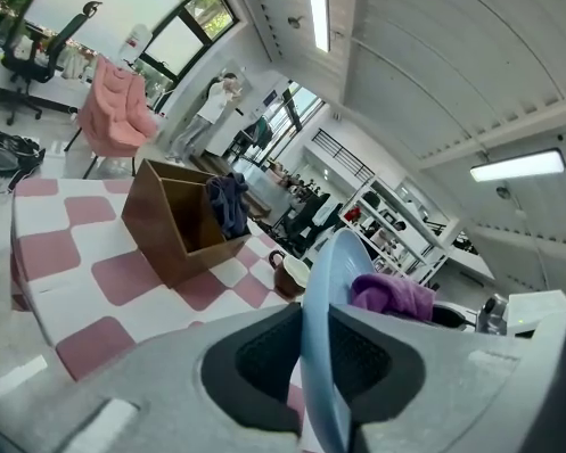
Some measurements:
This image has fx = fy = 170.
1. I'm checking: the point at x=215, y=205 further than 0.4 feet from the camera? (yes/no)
Yes
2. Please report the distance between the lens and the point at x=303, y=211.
7.0 feet
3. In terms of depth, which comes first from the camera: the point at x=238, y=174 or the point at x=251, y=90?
The point at x=238, y=174
